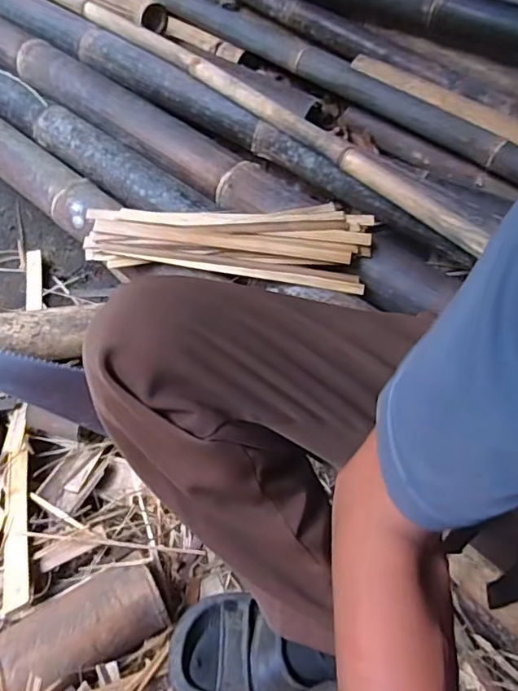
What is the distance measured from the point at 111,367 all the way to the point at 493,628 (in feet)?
1.827

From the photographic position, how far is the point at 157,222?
2.366ft

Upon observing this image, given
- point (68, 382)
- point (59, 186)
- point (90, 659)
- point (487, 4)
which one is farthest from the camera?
point (487, 4)

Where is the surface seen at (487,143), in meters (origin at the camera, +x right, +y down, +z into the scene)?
(0.388, -0.345, 0.900)

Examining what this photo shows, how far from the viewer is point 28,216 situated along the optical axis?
94.0 cm

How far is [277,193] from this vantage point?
79.5cm

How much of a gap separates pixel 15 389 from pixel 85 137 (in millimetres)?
470

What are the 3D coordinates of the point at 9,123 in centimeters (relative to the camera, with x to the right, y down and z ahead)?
(-43.5, -38.7, 89.6)

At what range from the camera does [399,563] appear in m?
0.283

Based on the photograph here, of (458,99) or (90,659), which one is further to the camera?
(458,99)

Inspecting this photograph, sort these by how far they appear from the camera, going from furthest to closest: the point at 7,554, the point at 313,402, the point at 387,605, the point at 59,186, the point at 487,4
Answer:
1. the point at 487,4
2. the point at 59,186
3. the point at 7,554
4. the point at 313,402
5. the point at 387,605

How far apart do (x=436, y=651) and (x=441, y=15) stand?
3.479 ft

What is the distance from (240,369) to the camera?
0.377 meters

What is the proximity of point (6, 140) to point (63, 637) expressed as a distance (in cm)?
75.4

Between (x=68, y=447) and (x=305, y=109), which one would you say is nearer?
(x=68, y=447)

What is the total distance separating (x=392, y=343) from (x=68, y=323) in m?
0.489

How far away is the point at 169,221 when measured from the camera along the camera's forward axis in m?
0.724

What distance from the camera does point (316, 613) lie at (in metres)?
0.477

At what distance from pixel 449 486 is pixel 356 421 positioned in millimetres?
159

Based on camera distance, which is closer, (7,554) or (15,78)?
(7,554)

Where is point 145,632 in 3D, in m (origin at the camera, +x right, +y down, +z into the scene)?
(-0.118, 0.297, 0.549)

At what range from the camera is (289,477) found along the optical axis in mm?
429

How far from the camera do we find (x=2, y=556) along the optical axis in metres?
0.594
